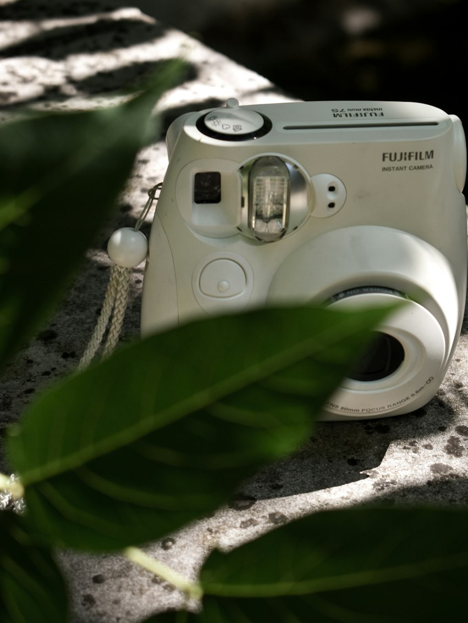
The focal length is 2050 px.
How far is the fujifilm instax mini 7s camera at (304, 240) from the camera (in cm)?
75.0
